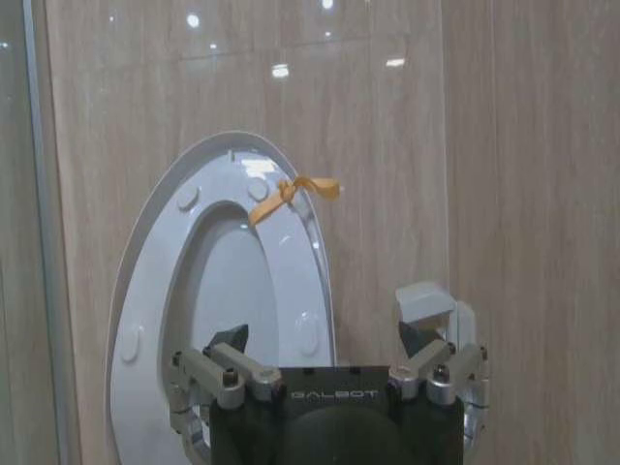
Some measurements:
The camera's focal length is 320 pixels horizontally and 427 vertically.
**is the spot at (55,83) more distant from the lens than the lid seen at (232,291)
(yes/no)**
Yes

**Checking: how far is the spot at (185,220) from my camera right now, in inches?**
21.8 in

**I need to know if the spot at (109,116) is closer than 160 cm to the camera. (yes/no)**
Yes

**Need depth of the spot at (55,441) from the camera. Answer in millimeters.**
835 mm

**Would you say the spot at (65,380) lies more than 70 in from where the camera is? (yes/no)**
No

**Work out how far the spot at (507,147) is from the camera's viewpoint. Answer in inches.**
19.4 in

